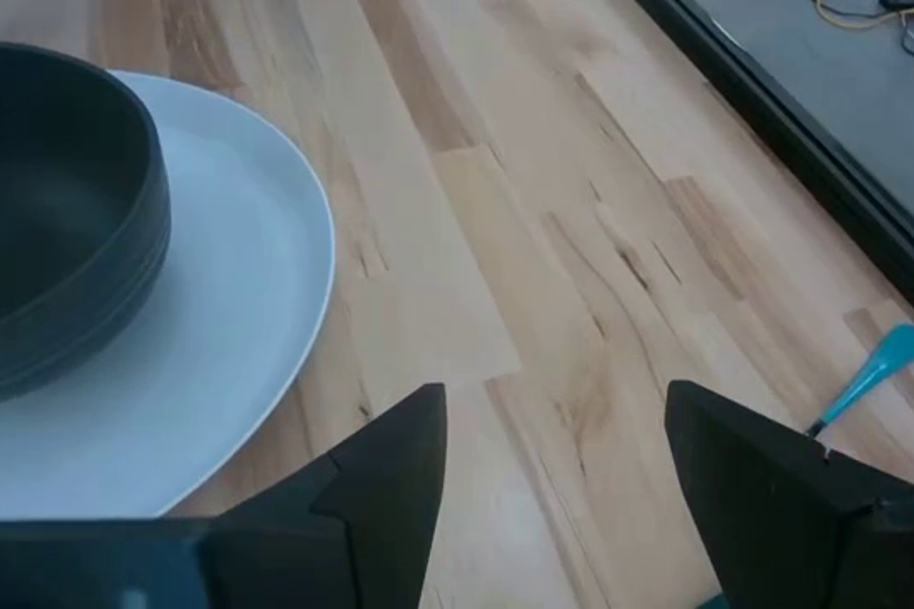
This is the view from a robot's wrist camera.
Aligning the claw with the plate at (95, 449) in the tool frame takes 17 cm to the left and 7 cm down.
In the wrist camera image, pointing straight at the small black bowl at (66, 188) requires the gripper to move up.
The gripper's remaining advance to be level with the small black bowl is 14 cm.
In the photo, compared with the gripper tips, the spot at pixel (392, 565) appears lower.
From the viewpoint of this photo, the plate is 21 cm away.
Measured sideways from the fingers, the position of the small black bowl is 20 cm to the left.
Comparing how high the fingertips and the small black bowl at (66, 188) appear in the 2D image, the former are lower.
